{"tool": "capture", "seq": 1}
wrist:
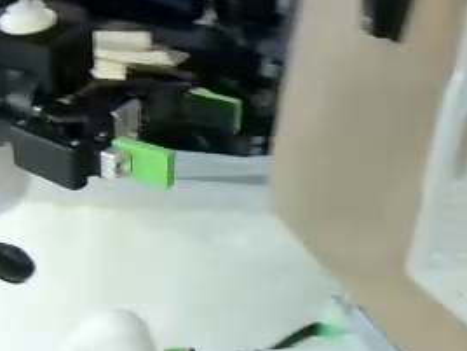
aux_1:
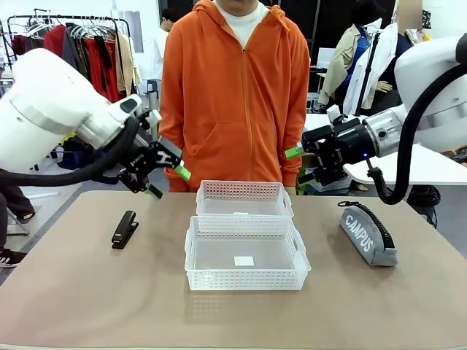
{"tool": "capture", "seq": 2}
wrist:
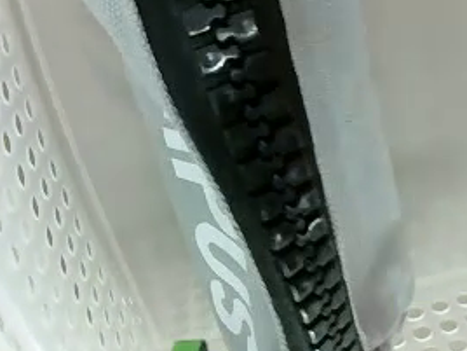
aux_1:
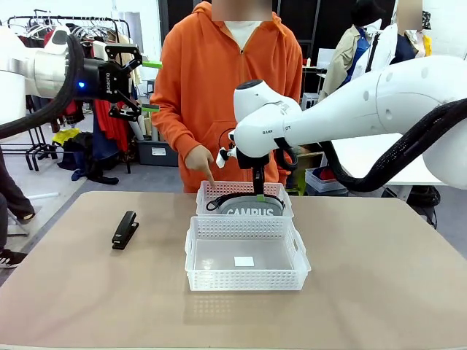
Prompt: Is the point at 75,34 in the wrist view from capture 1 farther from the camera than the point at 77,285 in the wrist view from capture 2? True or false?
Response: True.

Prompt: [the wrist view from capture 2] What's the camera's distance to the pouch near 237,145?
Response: Approx. 0.13 metres.

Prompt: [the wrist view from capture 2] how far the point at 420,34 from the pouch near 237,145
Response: Approx. 0.11 metres.

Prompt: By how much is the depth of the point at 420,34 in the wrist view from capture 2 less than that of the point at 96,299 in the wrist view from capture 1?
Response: 1.75 metres.

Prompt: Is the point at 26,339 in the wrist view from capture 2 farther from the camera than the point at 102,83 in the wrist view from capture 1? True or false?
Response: False.

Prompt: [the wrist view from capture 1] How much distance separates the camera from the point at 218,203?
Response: Approx. 2.04 metres.

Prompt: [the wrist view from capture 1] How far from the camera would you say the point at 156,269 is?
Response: Approx. 1.99 metres.

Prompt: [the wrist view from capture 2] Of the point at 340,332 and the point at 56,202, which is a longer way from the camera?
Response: The point at 56,202.

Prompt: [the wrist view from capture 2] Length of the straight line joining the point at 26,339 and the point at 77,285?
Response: Approx. 0.04 metres.

